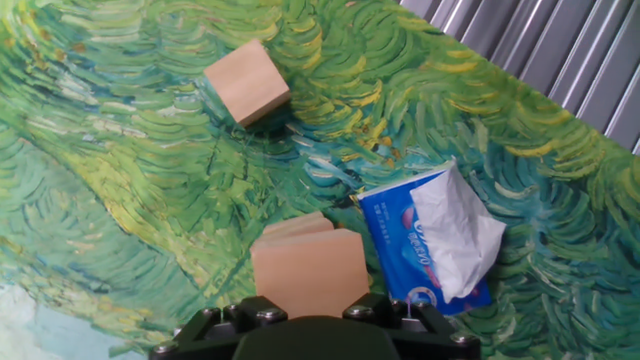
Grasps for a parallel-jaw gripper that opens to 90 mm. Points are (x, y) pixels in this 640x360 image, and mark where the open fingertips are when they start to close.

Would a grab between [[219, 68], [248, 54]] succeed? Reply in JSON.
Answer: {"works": false, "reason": "too_narrow"}

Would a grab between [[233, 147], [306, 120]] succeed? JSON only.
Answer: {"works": false, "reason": "misses"}

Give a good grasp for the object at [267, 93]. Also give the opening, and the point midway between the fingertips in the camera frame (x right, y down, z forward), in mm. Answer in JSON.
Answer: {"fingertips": [[215, 109], [284, 67]], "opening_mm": 82, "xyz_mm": [-74, -89, 461]}

